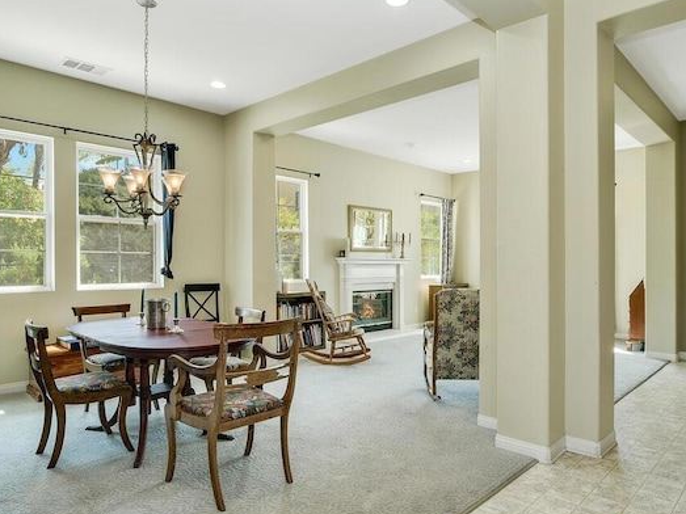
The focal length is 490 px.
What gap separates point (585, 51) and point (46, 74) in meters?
4.68

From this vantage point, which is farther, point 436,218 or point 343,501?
point 436,218

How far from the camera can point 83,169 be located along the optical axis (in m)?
5.06

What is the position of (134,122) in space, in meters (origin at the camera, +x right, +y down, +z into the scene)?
(-2.20, -1.43, 5.35)

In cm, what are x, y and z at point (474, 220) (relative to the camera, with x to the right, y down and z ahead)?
(251, -69, 919)

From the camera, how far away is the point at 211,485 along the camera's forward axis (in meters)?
2.62

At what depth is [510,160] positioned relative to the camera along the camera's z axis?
3.02 metres

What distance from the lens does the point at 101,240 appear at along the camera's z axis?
5.18 meters

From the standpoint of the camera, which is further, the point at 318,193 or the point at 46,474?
the point at 318,193

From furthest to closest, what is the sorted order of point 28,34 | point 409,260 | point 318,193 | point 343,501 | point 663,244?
point 409,260
point 318,193
point 663,244
point 28,34
point 343,501

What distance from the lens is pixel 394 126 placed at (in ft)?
20.7

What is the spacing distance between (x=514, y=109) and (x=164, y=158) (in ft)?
12.8

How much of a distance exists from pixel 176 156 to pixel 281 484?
4.11m

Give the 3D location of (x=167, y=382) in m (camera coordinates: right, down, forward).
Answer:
(-1.29, 0.92, 3.69)

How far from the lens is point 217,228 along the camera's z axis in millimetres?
5969

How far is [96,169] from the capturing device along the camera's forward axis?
5153mm

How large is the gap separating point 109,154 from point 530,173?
4.29 m

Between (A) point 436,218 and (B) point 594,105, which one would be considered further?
(A) point 436,218

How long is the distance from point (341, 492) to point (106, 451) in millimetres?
1617

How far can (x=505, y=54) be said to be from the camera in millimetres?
3056

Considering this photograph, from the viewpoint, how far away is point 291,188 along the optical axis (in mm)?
7016

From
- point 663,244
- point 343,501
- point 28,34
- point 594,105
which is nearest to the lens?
point 343,501

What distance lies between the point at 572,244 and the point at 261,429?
2476mm
